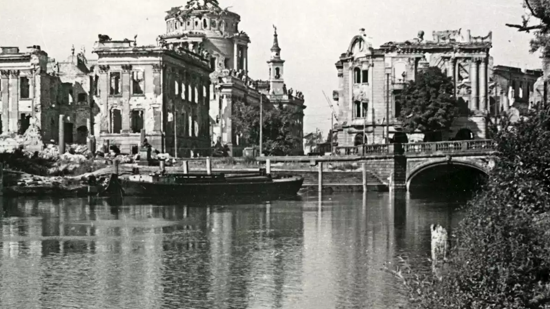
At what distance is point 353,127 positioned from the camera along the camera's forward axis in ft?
260

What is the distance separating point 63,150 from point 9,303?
1837 inches

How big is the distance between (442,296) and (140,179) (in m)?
42.7

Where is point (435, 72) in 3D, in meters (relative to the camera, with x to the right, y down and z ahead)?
(15.04, -7.71, 75.23)

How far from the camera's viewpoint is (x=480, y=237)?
1740cm

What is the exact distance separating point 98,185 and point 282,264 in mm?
31339

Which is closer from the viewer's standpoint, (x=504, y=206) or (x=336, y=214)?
(x=504, y=206)

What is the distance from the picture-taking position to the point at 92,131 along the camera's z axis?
79809 mm

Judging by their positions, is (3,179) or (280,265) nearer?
(280,265)

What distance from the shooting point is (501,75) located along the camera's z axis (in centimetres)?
7949

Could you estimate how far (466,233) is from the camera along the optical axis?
58.3 ft

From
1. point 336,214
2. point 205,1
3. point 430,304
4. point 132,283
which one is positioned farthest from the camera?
point 205,1

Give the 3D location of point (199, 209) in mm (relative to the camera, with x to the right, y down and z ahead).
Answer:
(-4819, 3526, 51180)

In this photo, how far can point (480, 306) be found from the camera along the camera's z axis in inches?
663

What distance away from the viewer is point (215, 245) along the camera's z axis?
3479 centimetres

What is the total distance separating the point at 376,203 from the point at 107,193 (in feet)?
62.4

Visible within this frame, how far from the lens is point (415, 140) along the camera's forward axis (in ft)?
249

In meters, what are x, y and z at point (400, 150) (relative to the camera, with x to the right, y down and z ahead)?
(10.18, -0.30, 65.30)

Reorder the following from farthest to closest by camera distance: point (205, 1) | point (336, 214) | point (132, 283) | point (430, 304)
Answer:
point (205, 1)
point (336, 214)
point (132, 283)
point (430, 304)

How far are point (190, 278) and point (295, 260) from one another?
16.3 feet

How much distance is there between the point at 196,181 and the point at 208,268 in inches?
1180

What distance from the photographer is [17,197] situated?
5342cm
